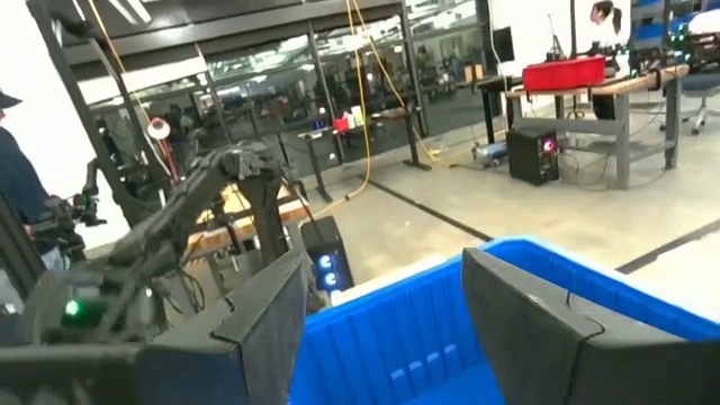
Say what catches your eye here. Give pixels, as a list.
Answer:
- person [20,185]

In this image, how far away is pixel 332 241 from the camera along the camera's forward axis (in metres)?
2.12

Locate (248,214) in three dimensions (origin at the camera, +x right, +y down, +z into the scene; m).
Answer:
(-0.515, 0.071, 1.722)

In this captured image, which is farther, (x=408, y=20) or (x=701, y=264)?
(x=408, y=20)

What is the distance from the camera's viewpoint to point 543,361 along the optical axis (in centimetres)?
7.0

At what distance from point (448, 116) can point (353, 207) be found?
93.01 inches

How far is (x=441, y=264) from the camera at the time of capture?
22.44 inches

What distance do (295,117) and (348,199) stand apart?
1.38 meters

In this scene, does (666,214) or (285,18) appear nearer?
(666,214)

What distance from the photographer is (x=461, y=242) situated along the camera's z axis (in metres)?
2.78

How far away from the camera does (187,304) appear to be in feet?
5.53

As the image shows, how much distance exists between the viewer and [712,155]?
3.15 m

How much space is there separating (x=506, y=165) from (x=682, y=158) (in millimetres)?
1519

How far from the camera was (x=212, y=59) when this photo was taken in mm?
4487

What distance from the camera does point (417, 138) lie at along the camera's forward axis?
213.17 inches

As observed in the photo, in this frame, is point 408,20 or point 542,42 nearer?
point 542,42

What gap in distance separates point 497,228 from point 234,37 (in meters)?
3.79

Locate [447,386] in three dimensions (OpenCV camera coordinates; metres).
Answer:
(0.143, 0.299, 0.582)
